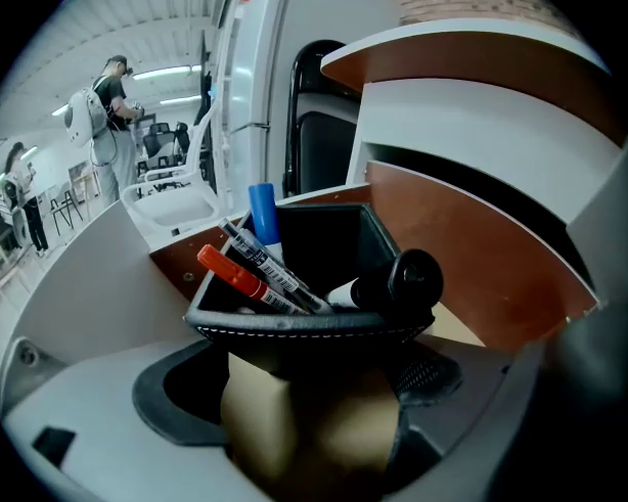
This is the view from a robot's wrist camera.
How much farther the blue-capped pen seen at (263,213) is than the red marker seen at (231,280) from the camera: 0.029 m.
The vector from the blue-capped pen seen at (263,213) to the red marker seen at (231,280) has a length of 0.046 m.
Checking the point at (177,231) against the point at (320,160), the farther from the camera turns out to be the point at (177,231).
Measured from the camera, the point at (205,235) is 0.129 m away.
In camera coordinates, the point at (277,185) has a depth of 0.435 m.
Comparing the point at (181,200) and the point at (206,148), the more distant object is the point at (206,148).
